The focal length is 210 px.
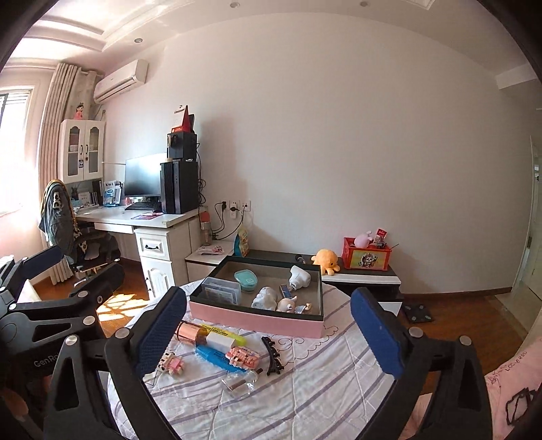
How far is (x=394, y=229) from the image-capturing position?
1410 mm

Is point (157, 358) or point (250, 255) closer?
point (157, 358)

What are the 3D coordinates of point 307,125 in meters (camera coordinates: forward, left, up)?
(1.353, -0.288, 0.767)

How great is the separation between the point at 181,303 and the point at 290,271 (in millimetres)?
506

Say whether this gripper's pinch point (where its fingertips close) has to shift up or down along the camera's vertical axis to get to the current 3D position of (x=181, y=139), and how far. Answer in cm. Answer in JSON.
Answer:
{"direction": "up", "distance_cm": 67.7}

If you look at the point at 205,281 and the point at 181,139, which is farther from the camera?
the point at 181,139

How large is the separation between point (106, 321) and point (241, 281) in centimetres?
143.1

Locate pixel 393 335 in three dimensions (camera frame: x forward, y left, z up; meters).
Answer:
(0.071, -0.055, -0.045)

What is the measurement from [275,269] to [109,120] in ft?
8.324

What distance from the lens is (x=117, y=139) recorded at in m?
1.668

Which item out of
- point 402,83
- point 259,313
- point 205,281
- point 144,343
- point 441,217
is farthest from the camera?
point 441,217

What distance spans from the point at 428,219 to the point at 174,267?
1943mm

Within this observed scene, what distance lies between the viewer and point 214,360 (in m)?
0.297

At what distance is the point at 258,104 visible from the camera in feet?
4.496

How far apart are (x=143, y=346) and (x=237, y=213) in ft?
5.063

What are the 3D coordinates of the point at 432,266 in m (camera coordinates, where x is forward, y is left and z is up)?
(1.403, -1.463, -0.307)

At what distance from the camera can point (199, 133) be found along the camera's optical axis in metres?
1.504

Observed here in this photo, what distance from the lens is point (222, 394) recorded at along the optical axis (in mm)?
239

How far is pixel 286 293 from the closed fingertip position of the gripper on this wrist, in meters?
0.389

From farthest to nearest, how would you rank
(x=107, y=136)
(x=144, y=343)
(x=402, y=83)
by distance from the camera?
(x=107, y=136), (x=402, y=83), (x=144, y=343)

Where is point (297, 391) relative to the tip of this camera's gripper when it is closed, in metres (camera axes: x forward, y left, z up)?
(0.119, -0.045, -0.208)

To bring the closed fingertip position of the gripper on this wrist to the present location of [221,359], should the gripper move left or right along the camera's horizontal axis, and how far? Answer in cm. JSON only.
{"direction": "left", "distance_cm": 7.8}

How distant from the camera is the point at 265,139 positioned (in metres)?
1.432

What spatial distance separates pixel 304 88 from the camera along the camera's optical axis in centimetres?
128.0

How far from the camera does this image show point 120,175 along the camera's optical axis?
1.763 meters

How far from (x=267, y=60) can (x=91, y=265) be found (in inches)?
88.06

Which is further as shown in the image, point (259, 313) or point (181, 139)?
point (181, 139)
